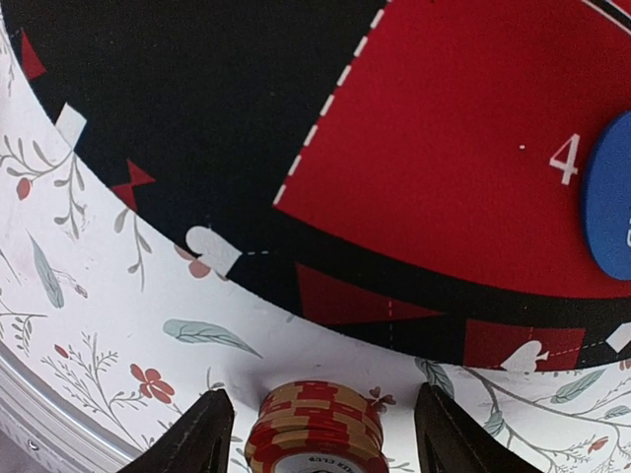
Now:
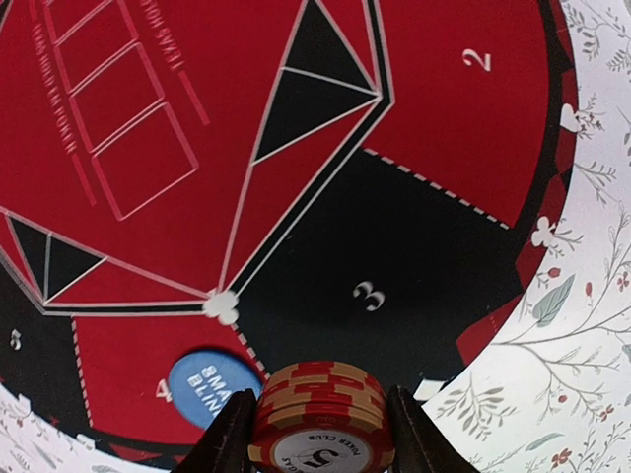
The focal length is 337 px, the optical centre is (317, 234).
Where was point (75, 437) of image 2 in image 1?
[178, 233]
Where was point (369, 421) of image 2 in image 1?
on the gripper
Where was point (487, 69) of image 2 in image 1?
out of view
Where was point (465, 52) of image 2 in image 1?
out of view
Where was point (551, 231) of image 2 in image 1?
out of view
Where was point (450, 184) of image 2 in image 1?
out of view
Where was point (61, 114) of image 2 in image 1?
out of view
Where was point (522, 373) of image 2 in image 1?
out of view
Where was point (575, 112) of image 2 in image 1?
out of view
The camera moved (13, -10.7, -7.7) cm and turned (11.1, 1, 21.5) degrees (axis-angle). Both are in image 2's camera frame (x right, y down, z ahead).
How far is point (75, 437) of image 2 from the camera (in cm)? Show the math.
Same point in image 1: (178, 233)
Lens distortion: too large to triangulate
Estimated depth ≈ 15.7 cm
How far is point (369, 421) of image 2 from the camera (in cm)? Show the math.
Same point in image 1: it moves with the camera, so can't triangulate
Estimated depth ≈ 7.0 cm
